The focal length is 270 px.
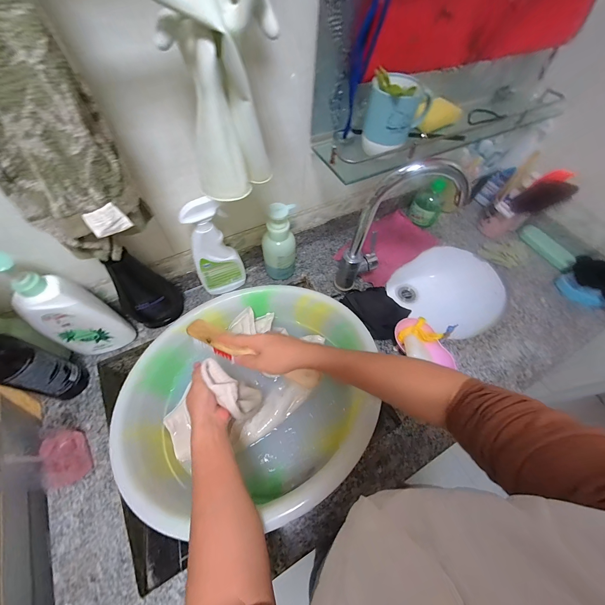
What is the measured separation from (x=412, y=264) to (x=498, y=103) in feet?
1.44

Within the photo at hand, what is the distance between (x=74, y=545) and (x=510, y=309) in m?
0.99

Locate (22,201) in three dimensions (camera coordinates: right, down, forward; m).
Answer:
(-0.305, -0.111, 0.292)

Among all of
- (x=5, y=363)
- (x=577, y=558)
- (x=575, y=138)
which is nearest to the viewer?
(x=577, y=558)

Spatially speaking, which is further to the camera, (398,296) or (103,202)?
(398,296)

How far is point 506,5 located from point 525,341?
25.31 inches

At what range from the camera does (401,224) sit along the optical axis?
798 millimetres

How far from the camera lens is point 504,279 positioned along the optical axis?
73.6 cm

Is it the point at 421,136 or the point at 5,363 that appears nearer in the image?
the point at 5,363

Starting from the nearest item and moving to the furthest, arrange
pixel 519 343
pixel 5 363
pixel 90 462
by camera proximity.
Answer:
pixel 5 363, pixel 90 462, pixel 519 343

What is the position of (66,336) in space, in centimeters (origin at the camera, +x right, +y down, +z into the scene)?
(-42.9, 6.3, 48.6)

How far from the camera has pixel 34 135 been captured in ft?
0.77

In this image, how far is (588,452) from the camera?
20.0 cm

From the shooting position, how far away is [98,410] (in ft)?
1.68

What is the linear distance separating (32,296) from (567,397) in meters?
1.47

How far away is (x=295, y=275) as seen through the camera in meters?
0.69

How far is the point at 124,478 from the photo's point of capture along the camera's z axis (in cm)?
40.6

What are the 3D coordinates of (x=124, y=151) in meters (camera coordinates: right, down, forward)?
(-0.249, -0.211, 0.374)

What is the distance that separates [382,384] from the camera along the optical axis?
0.35 meters

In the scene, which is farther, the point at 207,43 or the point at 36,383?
the point at 36,383

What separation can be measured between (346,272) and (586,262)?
61.4cm

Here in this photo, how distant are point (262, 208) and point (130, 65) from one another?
29.2 cm

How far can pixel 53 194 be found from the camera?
288 millimetres
